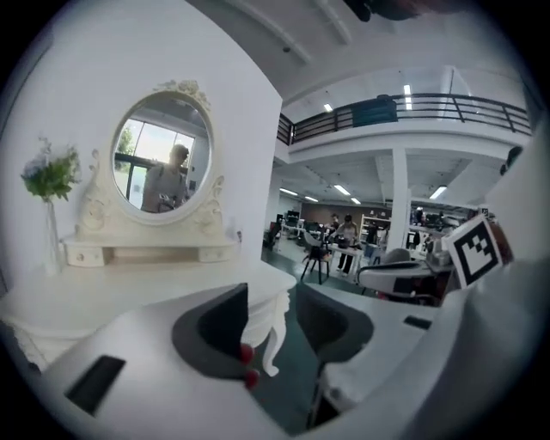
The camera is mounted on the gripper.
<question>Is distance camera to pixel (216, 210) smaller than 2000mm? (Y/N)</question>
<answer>Y</answer>
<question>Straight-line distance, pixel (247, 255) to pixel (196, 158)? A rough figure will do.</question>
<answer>Around 649mm</answer>
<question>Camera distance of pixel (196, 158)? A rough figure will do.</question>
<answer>Around 527mm</answer>
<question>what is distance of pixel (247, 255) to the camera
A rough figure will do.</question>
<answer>Around 843mm</answer>
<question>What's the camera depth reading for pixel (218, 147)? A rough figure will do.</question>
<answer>Around 580mm</answer>
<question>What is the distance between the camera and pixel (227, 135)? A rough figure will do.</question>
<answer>Around 602mm</answer>
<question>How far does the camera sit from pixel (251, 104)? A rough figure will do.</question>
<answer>Around 669mm</answer>
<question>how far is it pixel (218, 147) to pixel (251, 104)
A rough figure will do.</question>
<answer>Around 417mm</answer>
